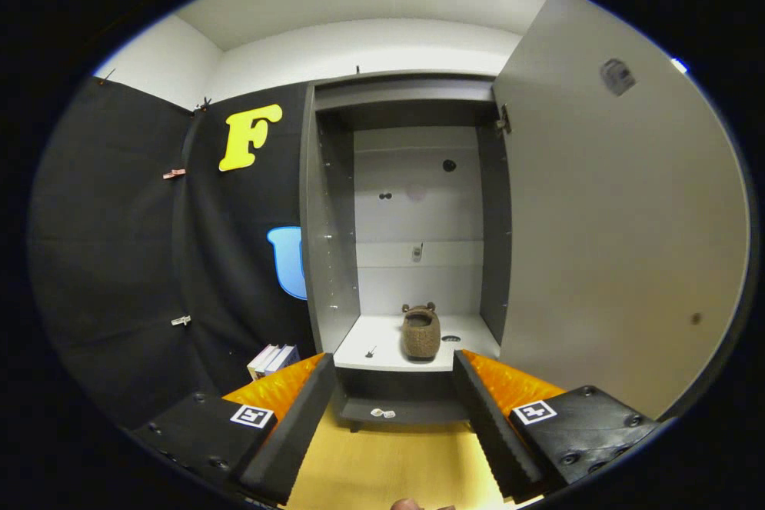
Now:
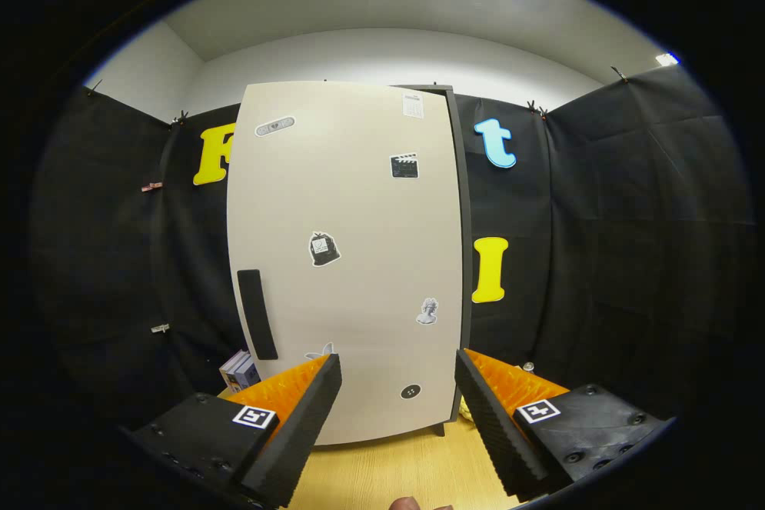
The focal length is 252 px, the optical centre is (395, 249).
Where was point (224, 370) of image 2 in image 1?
[253, 366]
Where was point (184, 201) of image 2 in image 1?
[209, 188]
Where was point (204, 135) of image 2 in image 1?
[230, 120]
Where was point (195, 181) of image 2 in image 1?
[221, 167]
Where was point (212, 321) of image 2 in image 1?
[238, 312]
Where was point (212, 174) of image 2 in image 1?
[239, 159]
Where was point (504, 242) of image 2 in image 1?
hidden
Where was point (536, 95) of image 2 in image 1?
hidden
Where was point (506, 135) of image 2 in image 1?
hidden
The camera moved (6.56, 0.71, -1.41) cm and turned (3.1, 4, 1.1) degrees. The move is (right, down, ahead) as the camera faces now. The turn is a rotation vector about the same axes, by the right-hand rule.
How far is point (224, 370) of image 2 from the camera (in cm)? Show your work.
Same point in image 1: (253, 366)
Lens distortion: too large to triangulate
Depth ≈ 46.2 cm
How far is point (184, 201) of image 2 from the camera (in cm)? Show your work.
Same point in image 1: (209, 188)
Lens distortion: too large to triangulate
Depth ≈ 73.5 cm
